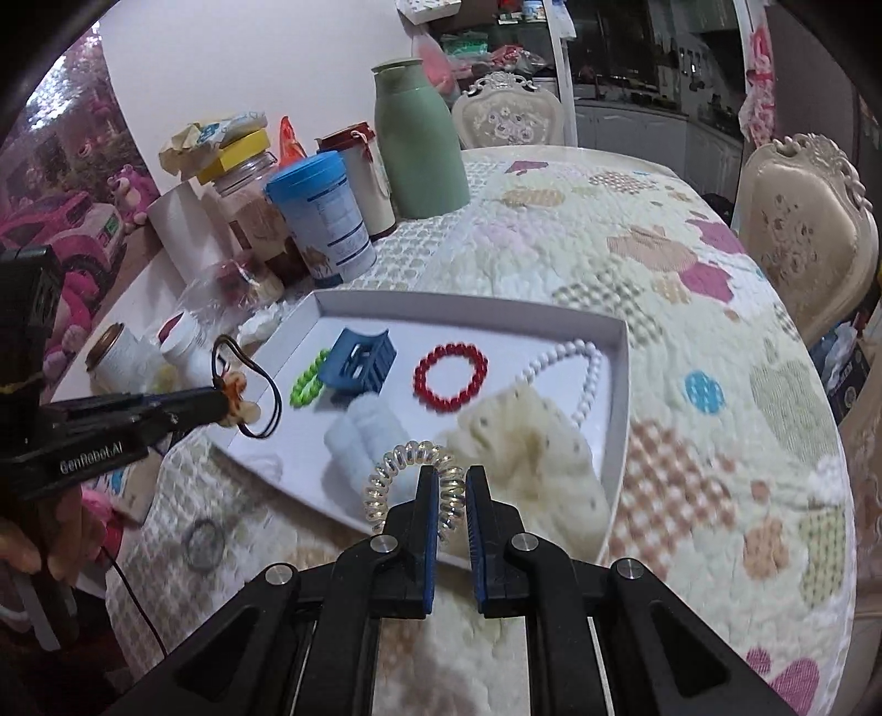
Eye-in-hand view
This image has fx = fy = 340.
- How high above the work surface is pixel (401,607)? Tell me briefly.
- It's 140 millimeters up.
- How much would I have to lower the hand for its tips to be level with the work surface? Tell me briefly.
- I'd estimate 96 millimeters.
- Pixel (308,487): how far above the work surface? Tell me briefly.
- Its height is 0 millimeters.
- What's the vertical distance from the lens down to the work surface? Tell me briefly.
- The camera is at 218 millimeters.
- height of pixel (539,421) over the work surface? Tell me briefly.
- Its height is 37 millimeters.
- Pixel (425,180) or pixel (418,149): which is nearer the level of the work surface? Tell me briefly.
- It's pixel (425,180).
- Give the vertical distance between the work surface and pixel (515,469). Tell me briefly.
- It's 34 millimeters up.
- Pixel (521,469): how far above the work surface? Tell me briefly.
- It's 34 millimeters up.
